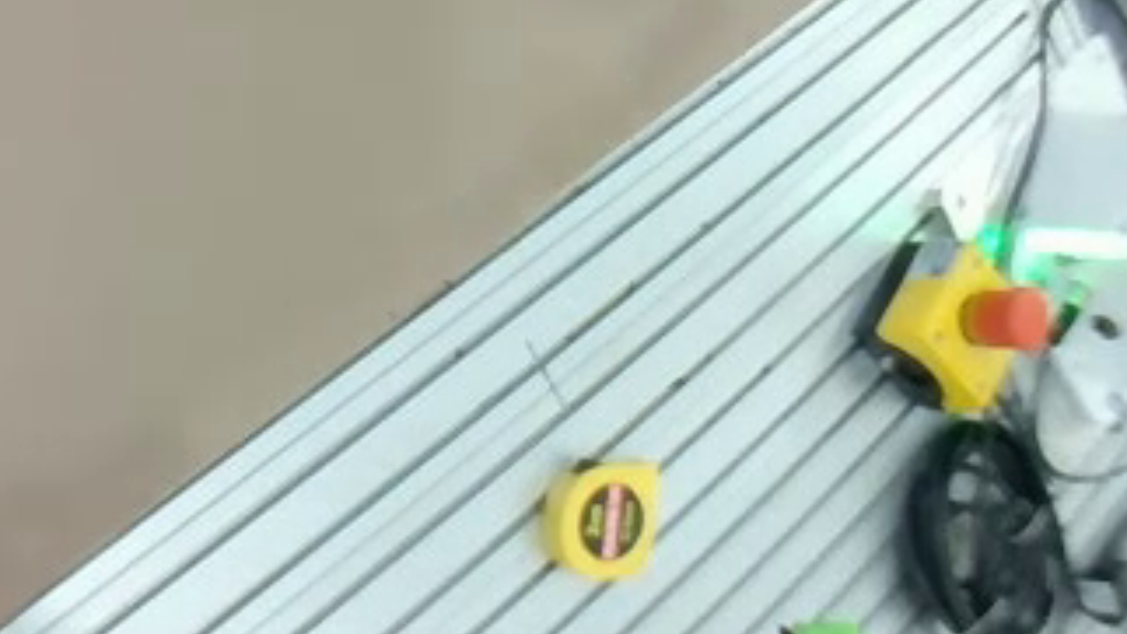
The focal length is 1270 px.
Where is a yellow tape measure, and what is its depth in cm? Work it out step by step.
Pixel: (603, 513)
Opposite edges: (600, 460), (600, 579)
Size in the image = 579 − 460 = 119 px
Physical size ≈ 6.0 cm
Depth = focal length × physical size / size in the image = 1270 × 6.0 / 119 = 64.0 cm
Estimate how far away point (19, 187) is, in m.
0.384
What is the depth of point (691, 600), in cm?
68.5
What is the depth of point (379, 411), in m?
0.597
